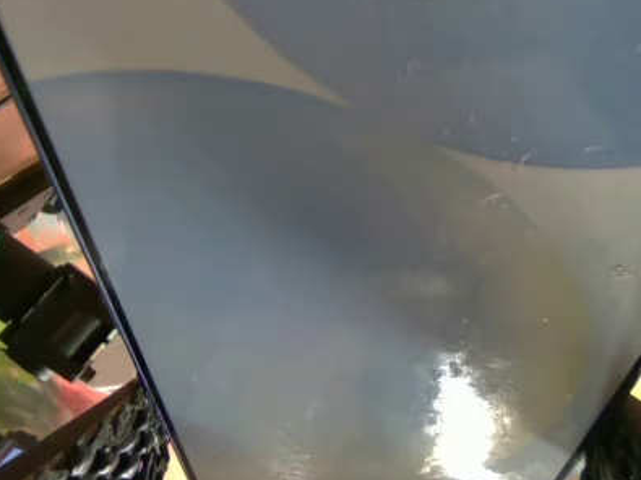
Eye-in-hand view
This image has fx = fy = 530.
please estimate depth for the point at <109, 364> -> Depth: 46.4 cm.
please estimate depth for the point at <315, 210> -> Depth: 6.2 cm.
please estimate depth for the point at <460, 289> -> Depth: 6.6 cm.
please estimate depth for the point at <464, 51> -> Depth: 4.7 cm.
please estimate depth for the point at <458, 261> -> Depth: 6.4 cm.
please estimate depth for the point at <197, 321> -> Depth: 7.7 cm.
